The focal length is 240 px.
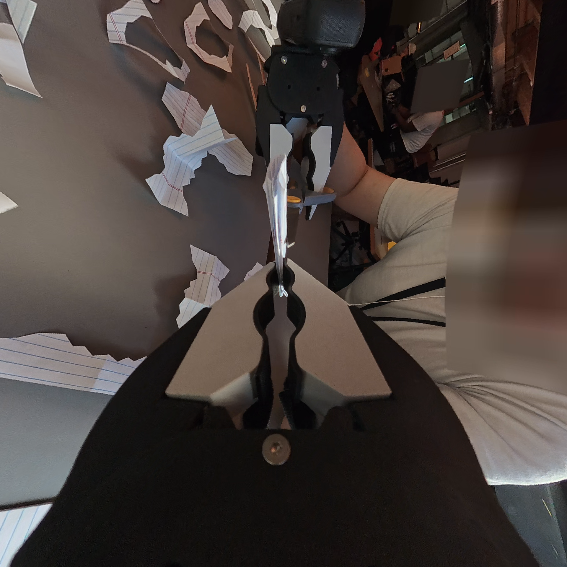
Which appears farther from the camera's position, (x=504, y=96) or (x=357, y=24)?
(x=504, y=96)

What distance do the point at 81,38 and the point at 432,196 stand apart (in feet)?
1.659

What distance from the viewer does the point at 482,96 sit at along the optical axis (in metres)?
4.884

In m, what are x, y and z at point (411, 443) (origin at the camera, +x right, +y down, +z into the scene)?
(0.029, 0.036, 0.054)

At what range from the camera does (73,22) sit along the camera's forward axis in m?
0.200

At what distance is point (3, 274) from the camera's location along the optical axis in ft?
0.487

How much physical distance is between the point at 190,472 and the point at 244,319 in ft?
0.161

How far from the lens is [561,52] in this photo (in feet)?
9.928

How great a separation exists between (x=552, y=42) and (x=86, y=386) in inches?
213.11

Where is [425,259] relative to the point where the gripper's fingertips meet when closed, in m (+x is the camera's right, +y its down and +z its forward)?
(0.256, -0.029, 0.274)

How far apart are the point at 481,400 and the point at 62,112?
49.7cm

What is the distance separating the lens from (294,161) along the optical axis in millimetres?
413

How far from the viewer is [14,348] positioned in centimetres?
14.7

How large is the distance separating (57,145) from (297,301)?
0.223 meters

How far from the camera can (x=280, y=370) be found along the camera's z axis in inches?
13.16

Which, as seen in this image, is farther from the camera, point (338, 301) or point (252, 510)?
point (338, 301)

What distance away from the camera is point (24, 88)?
166mm

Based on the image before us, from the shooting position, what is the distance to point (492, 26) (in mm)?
4354

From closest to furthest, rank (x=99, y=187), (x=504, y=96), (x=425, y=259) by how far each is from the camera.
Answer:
(x=99, y=187) → (x=425, y=259) → (x=504, y=96)

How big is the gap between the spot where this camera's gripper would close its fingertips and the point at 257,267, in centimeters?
18.1

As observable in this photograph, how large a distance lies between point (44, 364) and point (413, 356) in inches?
16.35

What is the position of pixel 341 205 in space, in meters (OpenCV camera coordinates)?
(0.132, -0.178, 0.542)

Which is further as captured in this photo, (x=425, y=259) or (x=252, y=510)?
(x=425, y=259)

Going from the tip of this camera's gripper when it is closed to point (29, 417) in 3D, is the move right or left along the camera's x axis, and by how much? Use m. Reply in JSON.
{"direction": "left", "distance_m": 0.157}

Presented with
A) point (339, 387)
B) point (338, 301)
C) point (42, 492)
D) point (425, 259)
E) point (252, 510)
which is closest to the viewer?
point (252, 510)

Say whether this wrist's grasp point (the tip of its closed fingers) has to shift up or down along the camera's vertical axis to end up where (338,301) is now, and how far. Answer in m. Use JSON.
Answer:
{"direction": "down", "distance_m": 0.022}

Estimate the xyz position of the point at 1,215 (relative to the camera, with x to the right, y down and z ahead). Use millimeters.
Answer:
(-180, -43, 152)
